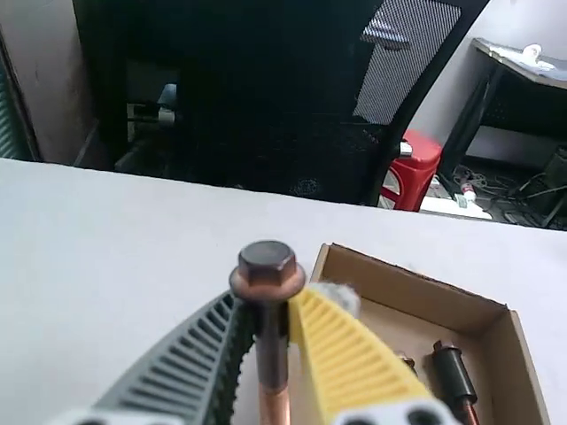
Prompt: How much farther off is the surface at (479, 206) than the surface at (65, 17), in cm? Number only.
Response: 51

Prompt: What's the distance to the surface at (515, 369) from the camera position, in cm? Number only.
Response: 28

Prompt: Depth comparison between the surface at (350, 270) and the surface at (236, 70): which is farther?
Response: surface at (236, 70)

Prompt: Need depth of the surface at (492, 360) from the camera. In cm, please. Number only.
Response: 30

Prompt: From the camera, how far is the surface at (64, 302), in cm? Number only.
Response: 29

Prompt: Say how far the surface at (65, 17) is from the surface at (492, 360). In cm, please. Number only.
Response: 151

